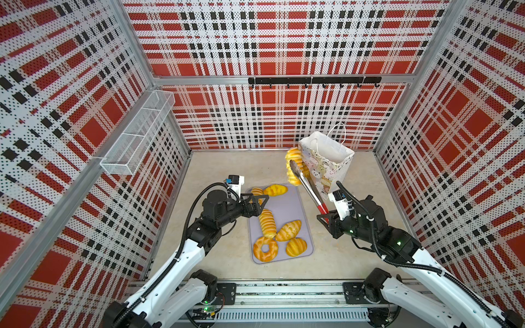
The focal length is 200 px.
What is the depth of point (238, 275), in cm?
79.9
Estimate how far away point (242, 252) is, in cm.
85.4
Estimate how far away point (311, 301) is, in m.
0.742
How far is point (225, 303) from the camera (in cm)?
73.0
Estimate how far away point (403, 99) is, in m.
0.977
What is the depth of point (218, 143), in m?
1.255
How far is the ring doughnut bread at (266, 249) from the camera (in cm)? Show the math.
Endpoints: (253, 249), (278, 249)
Physical size ~ 10.8 cm
Apparent size = 278 - 253 = 25 px
Distance from the camera = focal length * physical size / apparent size = 200 * 10.8 / 25 = 86.4 cm
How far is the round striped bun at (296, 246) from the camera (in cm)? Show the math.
Endpoints: (288, 254), (303, 239)
Physical size ~ 8.6 cm
Apparent size = sqrt((303 - 288)**2 + (254 - 239)**2) = 21 px
Distance from the camera = focal length * physical size / apparent size = 200 * 8.6 / 21 = 81.9 cm
